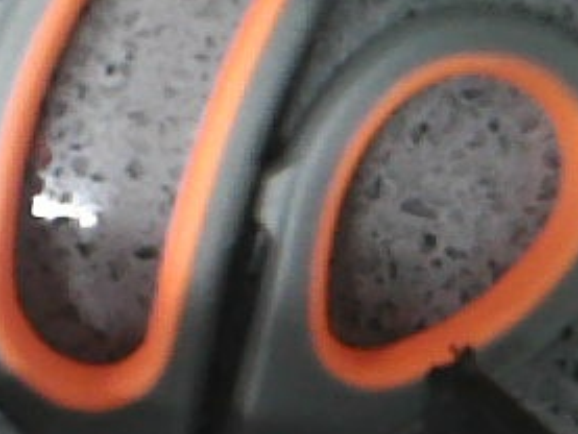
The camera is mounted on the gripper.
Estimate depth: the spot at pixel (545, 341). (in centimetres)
12.9 cm.

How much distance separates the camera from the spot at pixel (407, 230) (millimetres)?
130 mm.

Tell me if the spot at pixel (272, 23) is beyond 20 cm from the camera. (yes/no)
No.

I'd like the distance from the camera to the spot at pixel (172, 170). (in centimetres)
12.6 cm.

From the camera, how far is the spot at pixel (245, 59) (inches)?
4.7 in.

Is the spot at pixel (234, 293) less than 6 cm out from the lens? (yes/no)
No.

